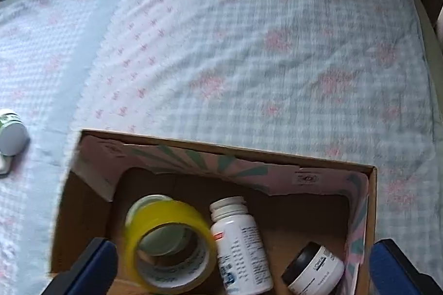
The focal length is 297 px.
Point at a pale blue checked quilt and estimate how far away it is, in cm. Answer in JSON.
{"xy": [241, 44], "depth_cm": 42.9}
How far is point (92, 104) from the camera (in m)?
0.44
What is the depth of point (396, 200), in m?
0.32
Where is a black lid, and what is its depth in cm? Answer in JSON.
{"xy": [300, 262], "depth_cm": 27.0}
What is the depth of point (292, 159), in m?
0.26
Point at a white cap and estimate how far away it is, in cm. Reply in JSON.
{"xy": [228, 208], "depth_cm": 30.9}
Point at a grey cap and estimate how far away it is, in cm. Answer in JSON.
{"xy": [9, 131], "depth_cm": 39.8}
